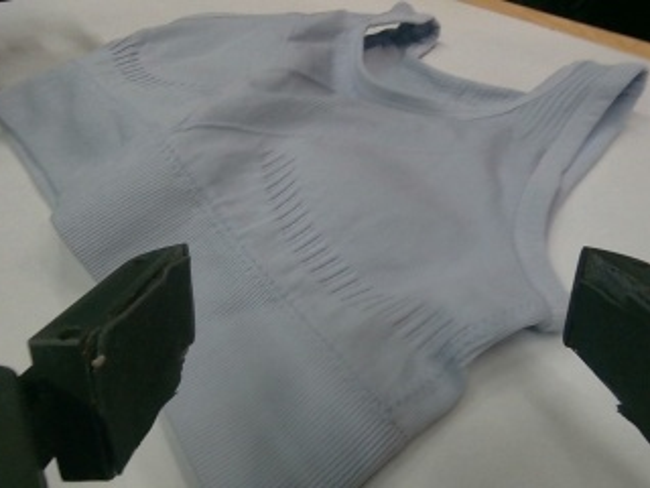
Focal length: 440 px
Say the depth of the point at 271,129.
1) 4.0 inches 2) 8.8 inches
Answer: 2) 8.8 inches
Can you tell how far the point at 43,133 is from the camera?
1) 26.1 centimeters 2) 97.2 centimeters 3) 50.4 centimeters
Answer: 1) 26.1 centimeters
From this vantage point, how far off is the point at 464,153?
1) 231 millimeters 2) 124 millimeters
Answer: 1) 231 millimeters
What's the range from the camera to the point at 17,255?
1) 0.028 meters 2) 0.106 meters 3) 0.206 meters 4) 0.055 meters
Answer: 3) 0.206 meters
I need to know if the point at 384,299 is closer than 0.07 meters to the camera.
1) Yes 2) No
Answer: 2) No
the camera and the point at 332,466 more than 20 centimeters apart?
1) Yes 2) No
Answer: 2) No
